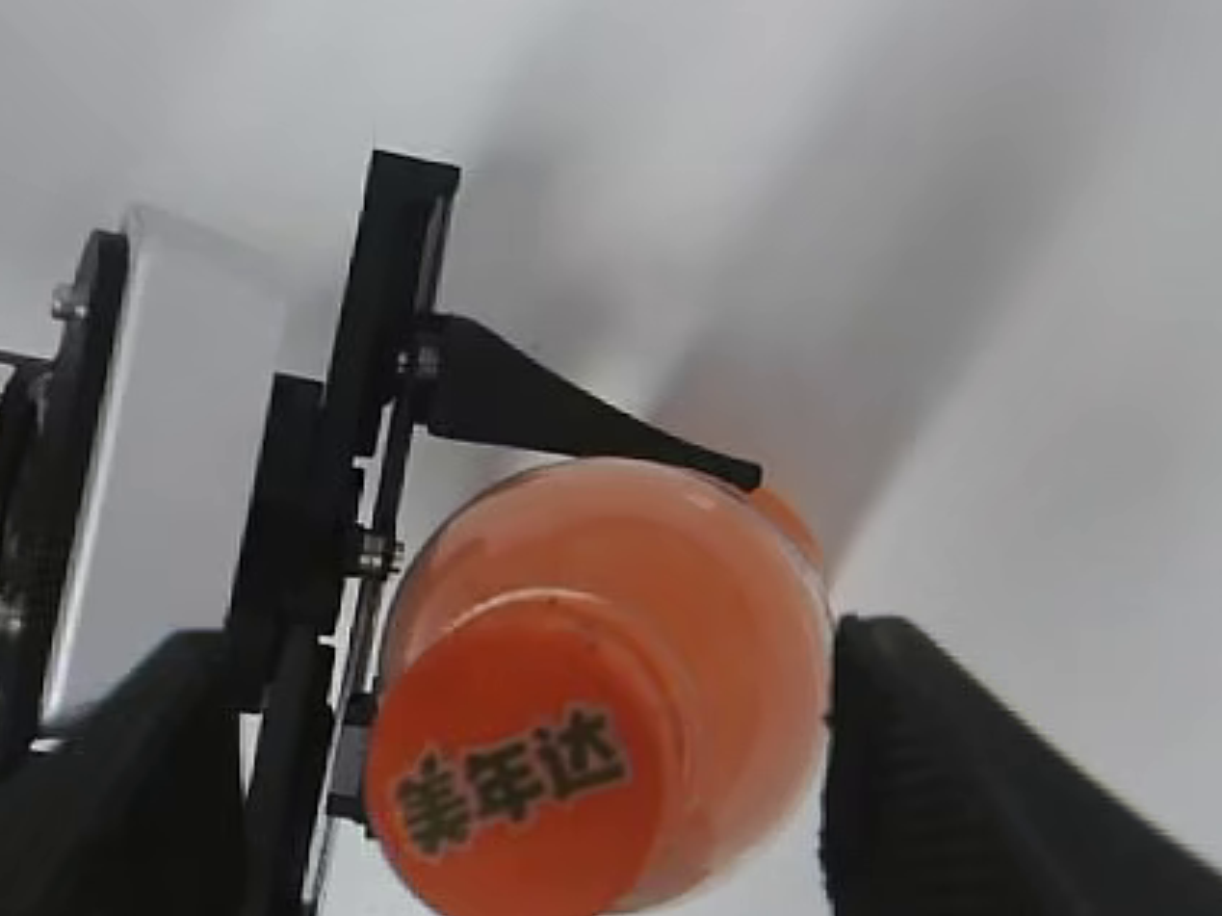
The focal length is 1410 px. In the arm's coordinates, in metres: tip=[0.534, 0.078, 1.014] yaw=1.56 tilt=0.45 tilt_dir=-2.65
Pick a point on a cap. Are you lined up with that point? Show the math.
Cap: at (521, 767)
Where the gripper would land: (560, 708)
Offset right in the image ~ -0.003 m
Offset up in the image ~ -0.005 m
Image right, in the arm's axes = (cos(yaw), sin(yaw)) = (cos(1.56), sin(1.56)) = (0.011, 1.000)
Image up, in the arm's axes = (-sin(yaw), cos(yaw)) = (-1.000, 0.011)
Move = offset right * image right + offset up * image up = -0.003 * (0.011, 1.000) + (-0.005) * (-1.000, 0.011) = (0.005, -0.003) m
Target = tip + move = (0.534, 0.078) + (0.005, -0.003) = (0.539, 0.075) m
Length of the move = sqrt(0.005**2 + (-0.003)**2) = 0.006 m
Lined up (within 0.02 m)? 0.006 < 0.02, so yes
